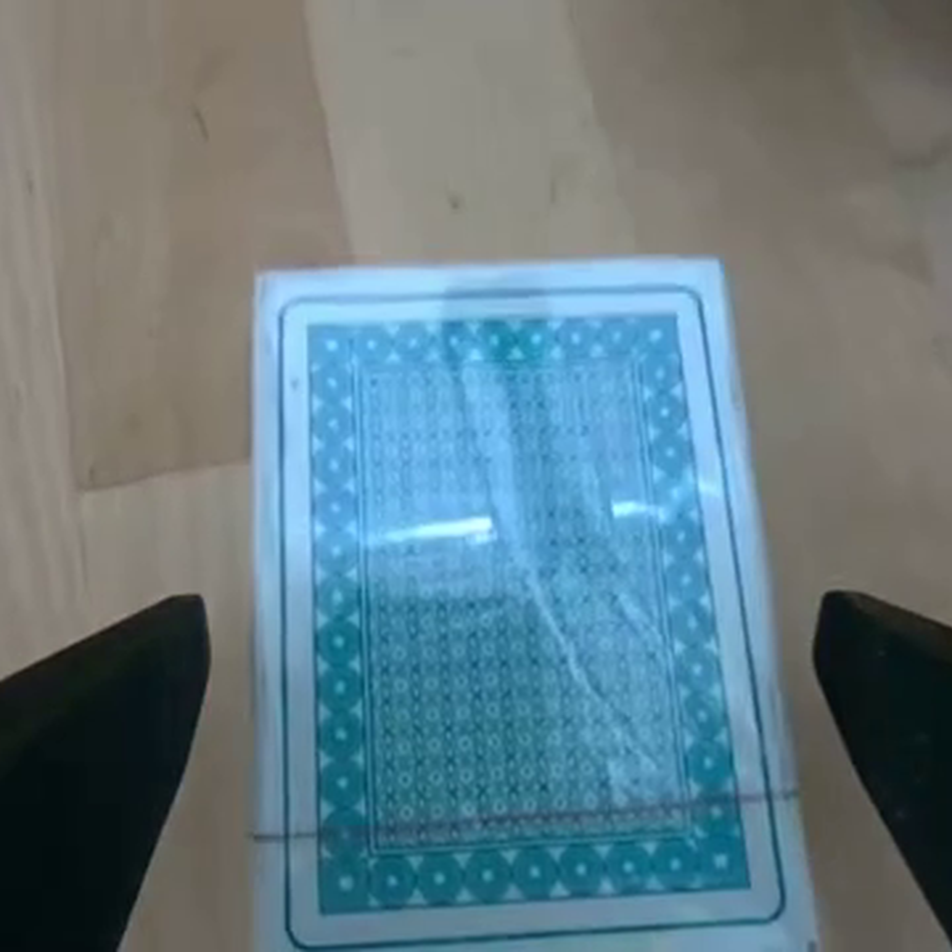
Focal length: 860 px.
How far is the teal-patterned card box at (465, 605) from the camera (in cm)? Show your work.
Real size ≈ 7.5 cm
Opposite edges: (257, 605), (770, 605)
Size in the image = 770 − 257 = 513 px
Depth = focal length × real size / size in the image = 860 × 7.5 / 513 = 12.6 cm
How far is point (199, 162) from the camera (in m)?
0.145
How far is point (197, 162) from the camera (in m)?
0.145
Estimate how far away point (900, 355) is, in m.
0.138
